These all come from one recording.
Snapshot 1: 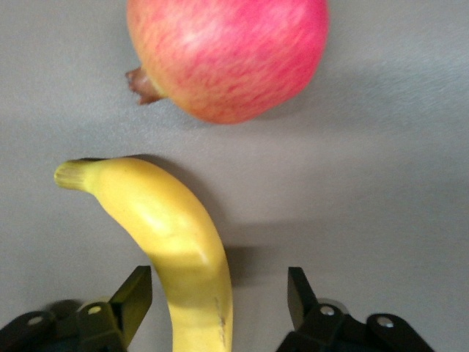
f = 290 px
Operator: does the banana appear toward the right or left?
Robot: left
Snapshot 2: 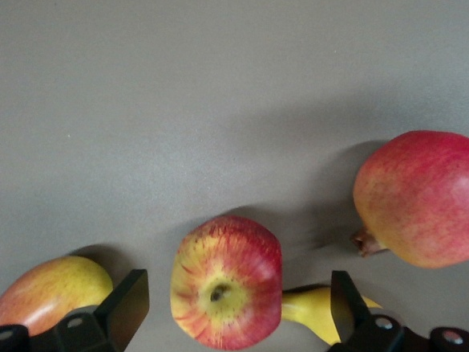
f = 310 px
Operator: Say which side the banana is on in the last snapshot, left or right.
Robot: right
